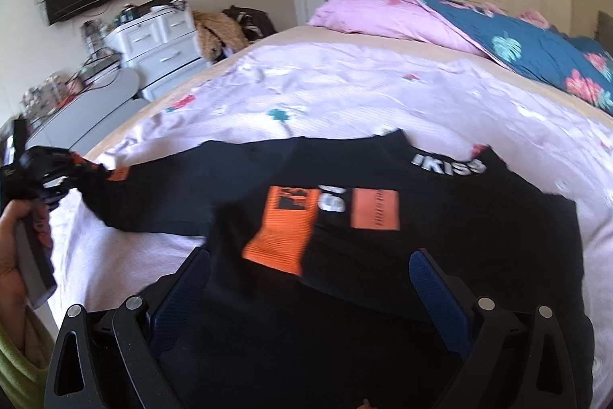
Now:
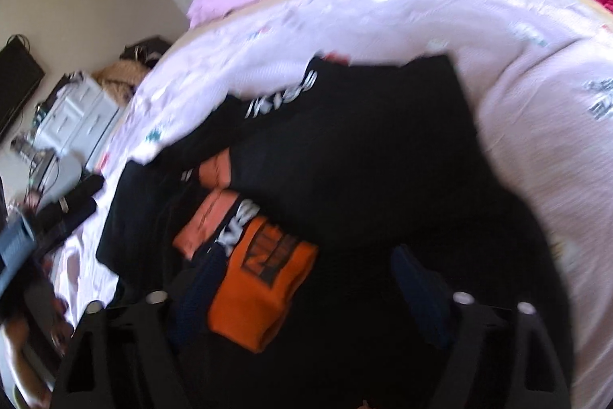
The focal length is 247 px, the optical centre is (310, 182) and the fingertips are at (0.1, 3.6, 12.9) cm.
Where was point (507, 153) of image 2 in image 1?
[586, 291]
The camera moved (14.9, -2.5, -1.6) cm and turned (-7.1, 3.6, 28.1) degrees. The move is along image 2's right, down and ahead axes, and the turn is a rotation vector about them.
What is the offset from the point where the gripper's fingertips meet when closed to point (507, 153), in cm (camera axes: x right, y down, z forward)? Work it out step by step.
Match in image 1: (586, 291)
Lens distortion: too large to triangulate
Depth ≈ 14.4 cm
Right of the camera ≈ 15.2 cm
Down from the camera ≈ -2.3 cm
Offset = (right, down, depth) - fingertips = (15.2, -2.3, 14.4) - (0.1, 3.6, 12.9) = (15.1, -5.9, 1.5) cm
Between the fingers? no
